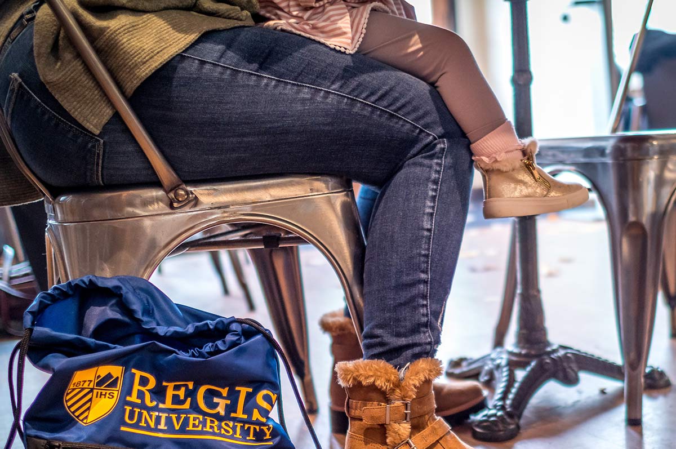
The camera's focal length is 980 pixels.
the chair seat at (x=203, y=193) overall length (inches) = 13.9
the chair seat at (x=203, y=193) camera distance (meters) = 1.140
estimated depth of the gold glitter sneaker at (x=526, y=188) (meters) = 1.201
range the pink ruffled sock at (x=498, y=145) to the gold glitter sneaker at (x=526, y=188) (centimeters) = 6.6
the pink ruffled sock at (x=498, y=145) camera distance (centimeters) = 118.2
